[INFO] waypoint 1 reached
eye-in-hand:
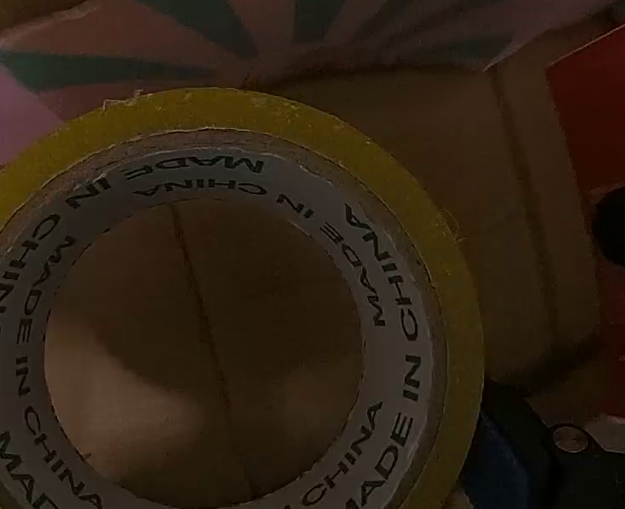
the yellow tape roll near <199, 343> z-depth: 170 millimeters
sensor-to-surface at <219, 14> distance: 110 millimeters
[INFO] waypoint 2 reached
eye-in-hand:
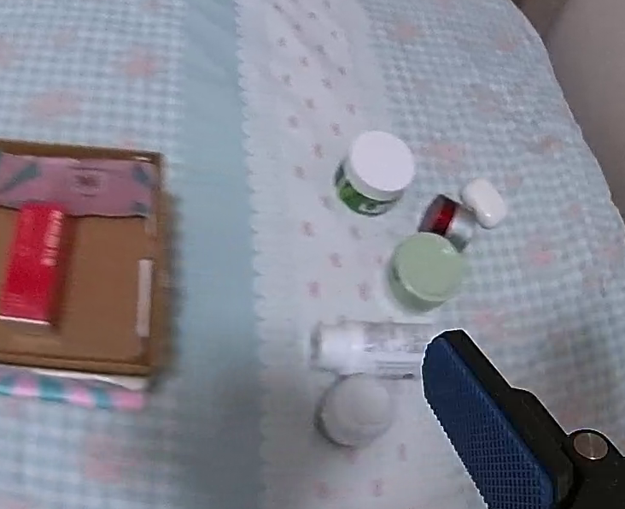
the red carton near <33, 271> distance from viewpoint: 371 millimeters
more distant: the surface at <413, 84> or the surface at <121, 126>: the surface at <413, 84>
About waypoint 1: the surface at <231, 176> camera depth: 95 millimeters
